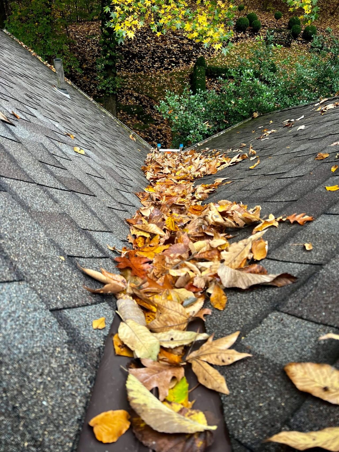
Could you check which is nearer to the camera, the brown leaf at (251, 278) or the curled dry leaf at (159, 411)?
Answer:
The curled dry leaf
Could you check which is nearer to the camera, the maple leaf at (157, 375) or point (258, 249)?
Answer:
The maple leaf at (157, 375)
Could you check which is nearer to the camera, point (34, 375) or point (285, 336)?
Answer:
Point (34, 375)
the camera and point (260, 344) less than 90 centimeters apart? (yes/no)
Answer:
Yes
